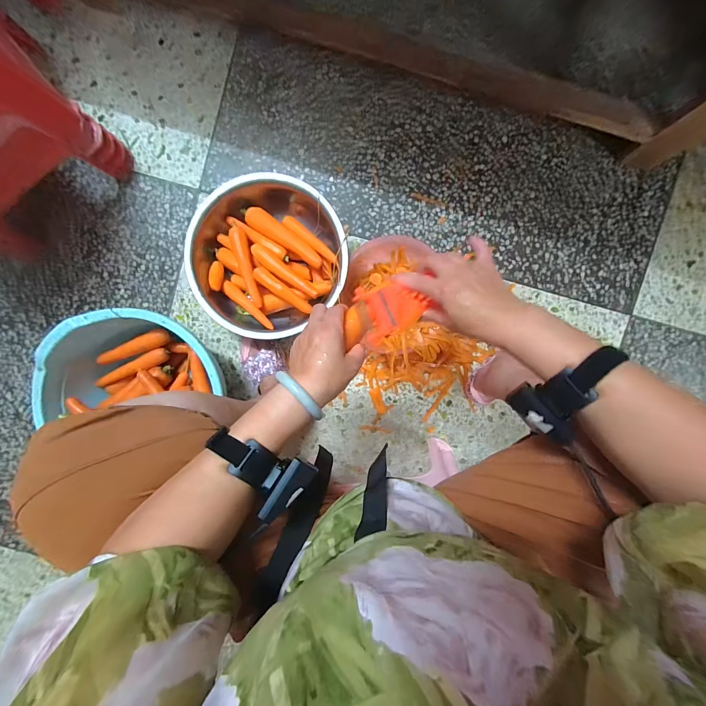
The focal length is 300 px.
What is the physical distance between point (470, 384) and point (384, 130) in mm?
653

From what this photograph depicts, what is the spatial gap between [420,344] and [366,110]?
58.1cm

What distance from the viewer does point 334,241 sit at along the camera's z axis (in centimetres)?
67.1

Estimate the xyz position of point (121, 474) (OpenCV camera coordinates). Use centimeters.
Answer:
(-22.9, 12.1, 30.1)

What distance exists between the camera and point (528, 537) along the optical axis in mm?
358

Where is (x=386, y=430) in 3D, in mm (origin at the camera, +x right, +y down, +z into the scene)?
(83, 191, 752)

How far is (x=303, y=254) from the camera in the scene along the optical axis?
686 millimetres

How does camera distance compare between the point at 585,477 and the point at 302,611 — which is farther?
the point at 585,477

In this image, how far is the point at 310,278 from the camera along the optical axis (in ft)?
2.392

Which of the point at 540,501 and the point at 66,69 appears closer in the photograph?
the point at 540,501

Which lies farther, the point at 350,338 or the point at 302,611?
the point at 350,338

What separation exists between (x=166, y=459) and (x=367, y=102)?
855 millimetres

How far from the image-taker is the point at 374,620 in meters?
0.175

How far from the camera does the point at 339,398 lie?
0.756 m

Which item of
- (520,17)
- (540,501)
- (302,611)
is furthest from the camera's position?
(520,17)

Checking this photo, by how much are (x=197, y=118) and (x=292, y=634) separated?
978mm

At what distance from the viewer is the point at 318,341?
1.141ft

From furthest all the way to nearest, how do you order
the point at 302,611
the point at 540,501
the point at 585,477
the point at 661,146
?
the point at 661,146 > the point at 540,501 > the point at 585,477 > the point at 302,611

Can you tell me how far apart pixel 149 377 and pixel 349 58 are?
857mm

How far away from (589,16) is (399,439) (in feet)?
3.619

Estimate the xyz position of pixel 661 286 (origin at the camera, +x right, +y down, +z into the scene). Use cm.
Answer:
(77.1, -16.6, 76.1)

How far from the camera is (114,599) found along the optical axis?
8.37 inches

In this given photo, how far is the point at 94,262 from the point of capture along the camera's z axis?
0.744 metres
